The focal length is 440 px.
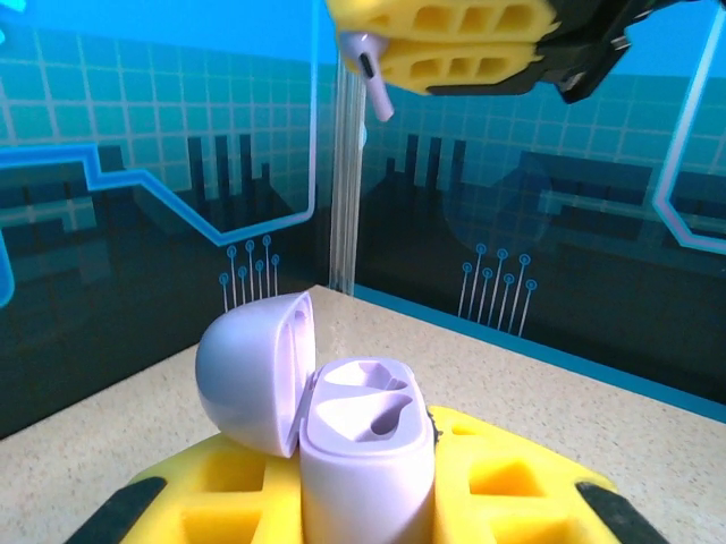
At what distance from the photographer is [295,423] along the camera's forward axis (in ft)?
0.225

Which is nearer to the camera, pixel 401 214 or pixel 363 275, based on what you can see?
pixel 401 214

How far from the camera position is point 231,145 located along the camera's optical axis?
2.036ft

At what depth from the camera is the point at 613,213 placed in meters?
0.617

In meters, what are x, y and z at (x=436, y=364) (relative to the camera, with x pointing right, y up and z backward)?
(0.106, -0.135, -0.641)

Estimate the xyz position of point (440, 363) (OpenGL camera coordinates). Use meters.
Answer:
(0.114, -0.134, -0.645)

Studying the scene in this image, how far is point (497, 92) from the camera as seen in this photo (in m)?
0.162

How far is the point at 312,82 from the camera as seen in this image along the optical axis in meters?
0.720

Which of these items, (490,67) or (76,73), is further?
(76,73)

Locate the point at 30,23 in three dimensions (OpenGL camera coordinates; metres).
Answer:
(-0.305, 0.227, -0.401)

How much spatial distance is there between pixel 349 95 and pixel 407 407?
765 millimetres

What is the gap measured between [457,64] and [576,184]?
557 mm

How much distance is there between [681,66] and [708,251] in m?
0.234

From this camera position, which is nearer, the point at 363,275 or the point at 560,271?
the point at 560,271

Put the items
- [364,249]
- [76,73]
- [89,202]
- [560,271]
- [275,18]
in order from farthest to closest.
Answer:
[364,249], [560,271], [275,18], [89,202], [76,73]

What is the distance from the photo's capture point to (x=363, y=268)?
0.897 metres

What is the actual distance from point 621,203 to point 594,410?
284 millimetres

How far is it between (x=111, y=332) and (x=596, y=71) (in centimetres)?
56.6

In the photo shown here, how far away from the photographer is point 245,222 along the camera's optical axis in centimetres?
67.9

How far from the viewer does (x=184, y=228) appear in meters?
0.591

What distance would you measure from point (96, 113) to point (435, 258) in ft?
1.803

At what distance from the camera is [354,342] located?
685 millimetres

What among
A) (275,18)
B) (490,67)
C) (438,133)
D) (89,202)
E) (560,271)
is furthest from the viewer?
(438,133)
